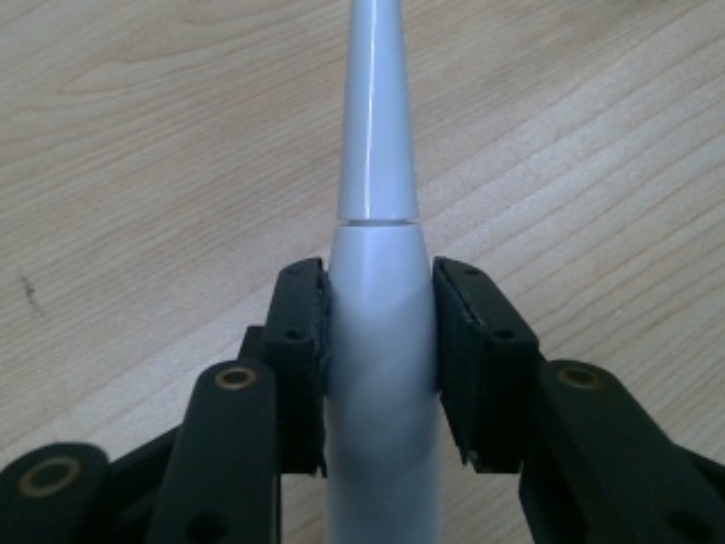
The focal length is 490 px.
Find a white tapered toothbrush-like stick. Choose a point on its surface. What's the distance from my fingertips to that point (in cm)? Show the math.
Where the fingertips would meet: at (370, 304), depth: about 11.4 cm
White tapered toothbrush-like stick: at (379, 379), depth: about 9.1 cm
Forward = object depth - fingertip depth = 9.1 - 11.4 = -2.3 cm
Right of the fingertips: about 0.0 cm
Down from the fingertips: about 1.2 cm
Straight-line distance = sqrt(forward^2 + right^2 + down^2) = sqrt((-2.3)^2 + 0.0^2 + 1.2^2) = 2.6 cm
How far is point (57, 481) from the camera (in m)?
0.057
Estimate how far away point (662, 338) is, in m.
0.147
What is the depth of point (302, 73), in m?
0.175
